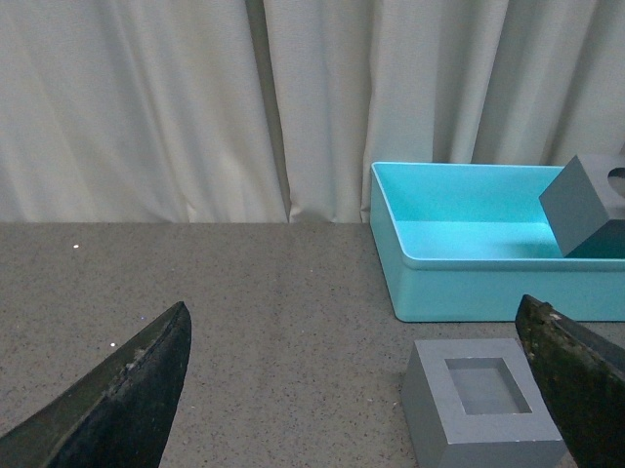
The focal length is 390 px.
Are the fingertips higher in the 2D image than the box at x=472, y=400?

Yes

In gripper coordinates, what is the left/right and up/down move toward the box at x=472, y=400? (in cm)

Right: 11.6 centimeters / down: 19.6 centimeters

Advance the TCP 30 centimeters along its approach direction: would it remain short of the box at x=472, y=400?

No

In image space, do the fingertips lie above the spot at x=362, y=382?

Yes

